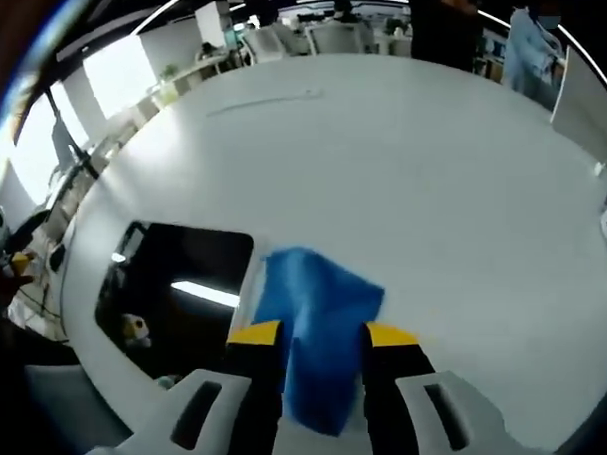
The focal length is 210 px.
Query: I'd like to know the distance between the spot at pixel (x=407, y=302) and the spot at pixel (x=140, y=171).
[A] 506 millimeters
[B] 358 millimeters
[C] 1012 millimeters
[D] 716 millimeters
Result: A
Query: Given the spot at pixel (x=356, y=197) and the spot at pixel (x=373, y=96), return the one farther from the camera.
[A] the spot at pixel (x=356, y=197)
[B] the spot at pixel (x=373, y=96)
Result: B
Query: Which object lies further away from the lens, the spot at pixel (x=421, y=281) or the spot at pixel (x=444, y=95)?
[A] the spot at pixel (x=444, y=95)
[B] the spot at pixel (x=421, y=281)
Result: A
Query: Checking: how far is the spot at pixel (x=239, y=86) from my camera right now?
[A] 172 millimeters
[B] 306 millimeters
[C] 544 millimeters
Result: C
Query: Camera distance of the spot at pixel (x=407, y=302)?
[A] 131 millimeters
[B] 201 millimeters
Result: A
